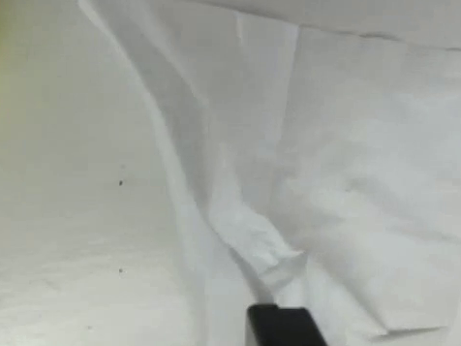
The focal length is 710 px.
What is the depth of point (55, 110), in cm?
26.9
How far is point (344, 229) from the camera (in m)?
0.280
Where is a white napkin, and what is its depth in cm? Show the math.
Location: (332, 131)
Edges: (203, 313), (278, 20)
Size in pixels = √((278 − 203)² + (313 − 20)²) = 302 px
True size ≈ 11.6 cm
Depth = focal length × true size ÷ size in pixels = 710 × 11.6 ÷ 302 = 27.3 cm
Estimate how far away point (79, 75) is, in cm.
26.6
